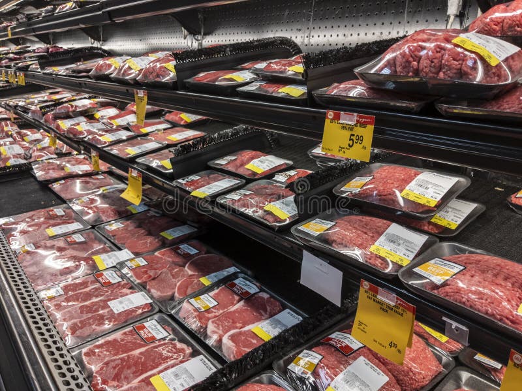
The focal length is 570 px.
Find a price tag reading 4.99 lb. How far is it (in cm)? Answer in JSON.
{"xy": [383, 322], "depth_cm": 82.2}
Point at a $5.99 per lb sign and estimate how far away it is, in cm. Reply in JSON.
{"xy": [348, 134], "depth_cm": 80.4}
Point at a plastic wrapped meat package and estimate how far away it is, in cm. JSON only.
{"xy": [363, 241], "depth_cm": 88.1}
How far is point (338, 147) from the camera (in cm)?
82.1
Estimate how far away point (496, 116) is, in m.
0.671
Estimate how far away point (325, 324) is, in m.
1.040
